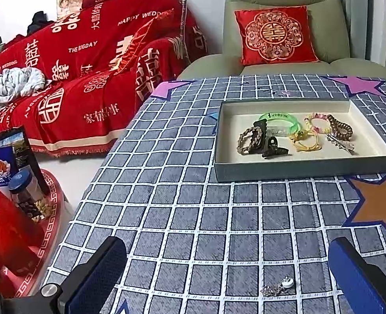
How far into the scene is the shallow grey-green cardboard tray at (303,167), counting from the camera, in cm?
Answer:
31.5
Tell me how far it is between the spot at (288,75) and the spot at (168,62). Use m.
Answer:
0.626
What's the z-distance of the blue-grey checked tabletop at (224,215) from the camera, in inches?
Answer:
12.1
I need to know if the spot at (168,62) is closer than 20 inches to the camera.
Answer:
No
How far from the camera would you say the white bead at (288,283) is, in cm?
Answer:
20.7
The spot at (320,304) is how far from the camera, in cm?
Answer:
18.4
